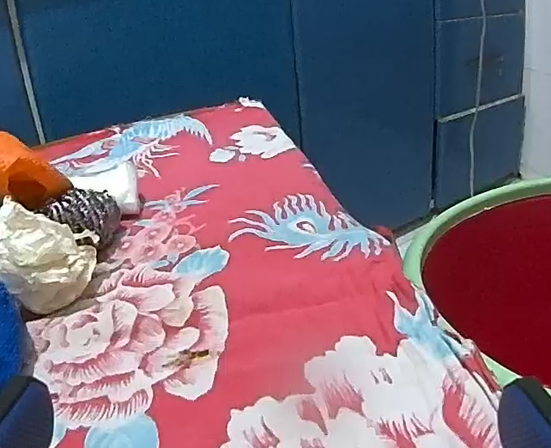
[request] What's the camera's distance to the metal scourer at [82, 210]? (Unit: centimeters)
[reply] 29.8cm from the camera.
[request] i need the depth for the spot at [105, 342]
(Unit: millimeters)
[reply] 244mm from the camera.
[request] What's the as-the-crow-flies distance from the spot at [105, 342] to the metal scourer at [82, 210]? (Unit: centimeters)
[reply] I'd say 9.0cm.
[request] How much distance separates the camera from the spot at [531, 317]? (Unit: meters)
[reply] Around 0.431m.
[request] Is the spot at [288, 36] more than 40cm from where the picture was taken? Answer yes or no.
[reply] Yes.
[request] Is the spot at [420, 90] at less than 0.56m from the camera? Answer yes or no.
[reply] No.
